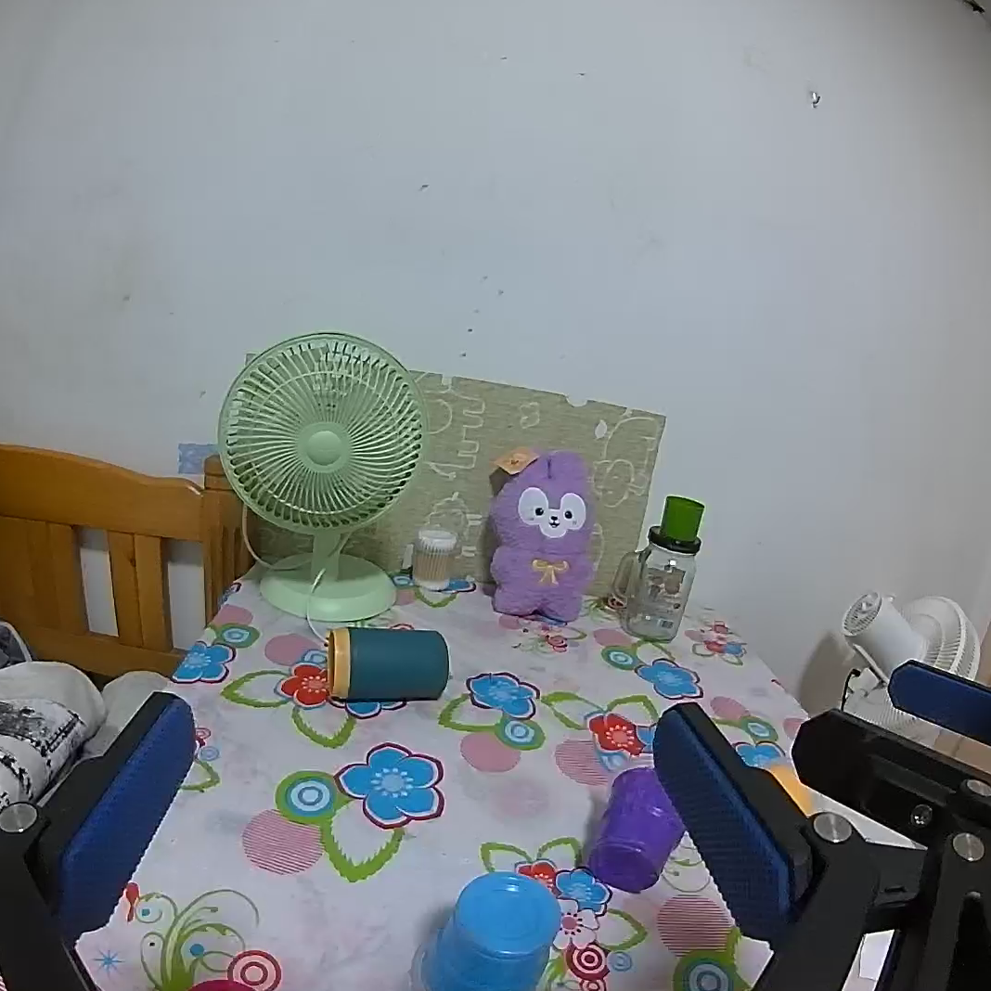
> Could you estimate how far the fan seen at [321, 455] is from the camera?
~55.4 centimetres
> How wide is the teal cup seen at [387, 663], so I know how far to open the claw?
~7.0 centimetres
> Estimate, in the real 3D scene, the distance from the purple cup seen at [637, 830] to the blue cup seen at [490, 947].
~15.7 centimetres
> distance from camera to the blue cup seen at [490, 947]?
~21.2 centimetres
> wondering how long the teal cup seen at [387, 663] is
~11.6 centimetres
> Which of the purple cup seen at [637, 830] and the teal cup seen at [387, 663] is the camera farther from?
the teal cup
